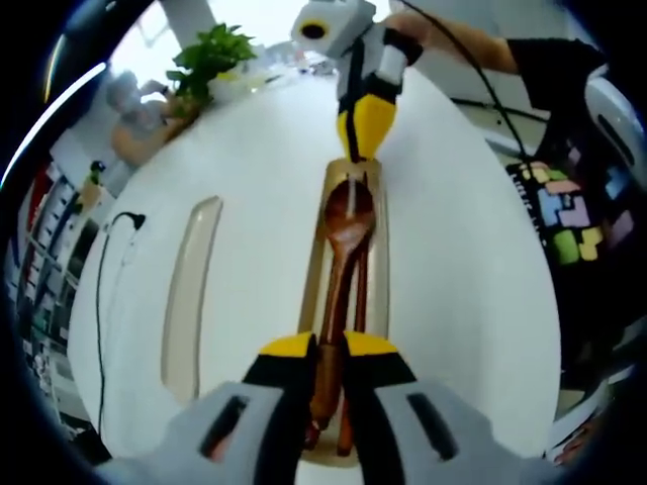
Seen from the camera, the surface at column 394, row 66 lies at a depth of eleven centimetres.
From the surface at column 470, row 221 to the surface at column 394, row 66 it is fourteen centimetres.
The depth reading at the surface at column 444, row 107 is twenty-six centimetres.
